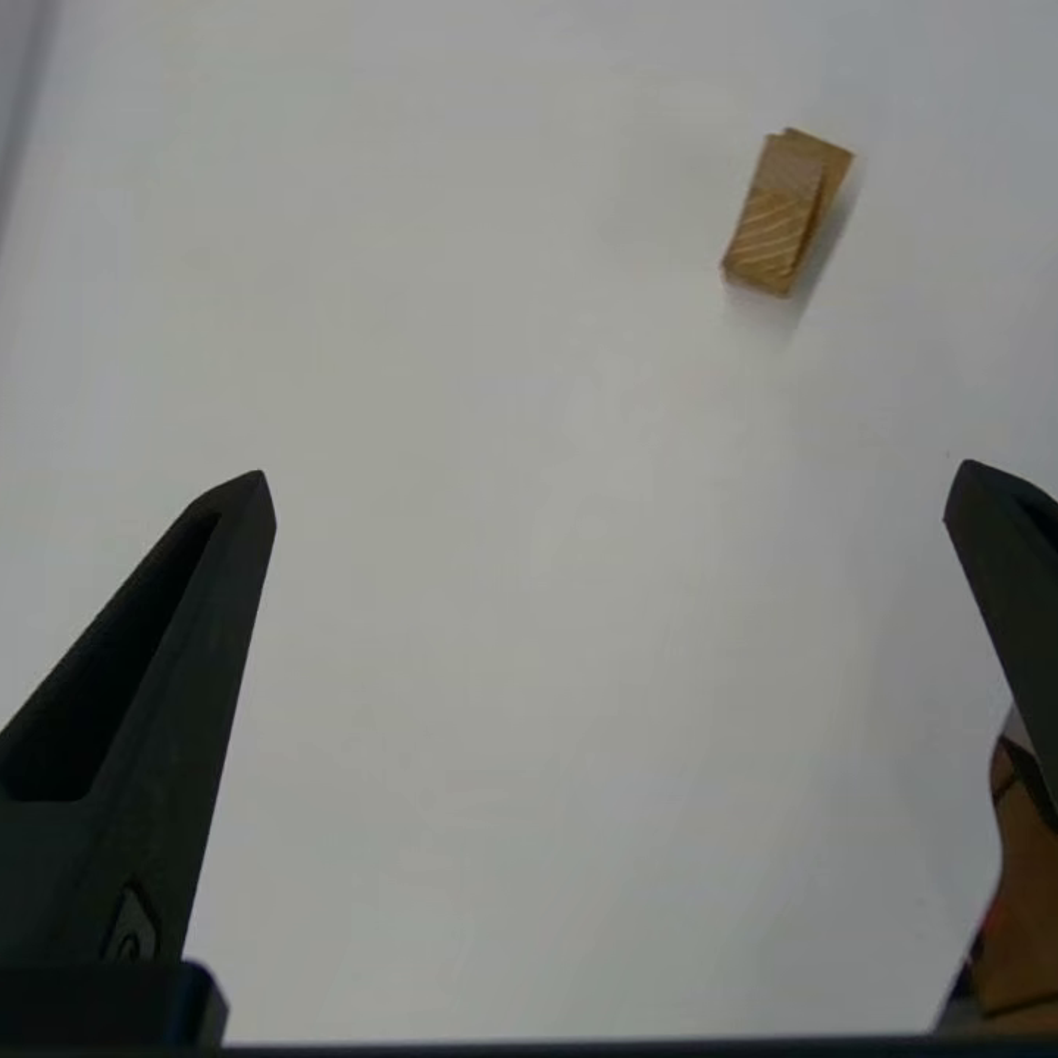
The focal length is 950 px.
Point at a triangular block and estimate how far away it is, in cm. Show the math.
Pixel: (783, 213)
Opposite edges: (751, 288), (814, 138)
Size in the image = √((814 − 751)² + (288 − 138)²) = 163 px
Actual size ≈ 6.2 cm
Distance = focal length × actual size ÷ size in the image = 950 × 6.2 ÷ 163 = 36.1 cm
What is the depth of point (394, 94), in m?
0.45
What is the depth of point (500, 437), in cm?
45.4
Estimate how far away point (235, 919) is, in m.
0.51
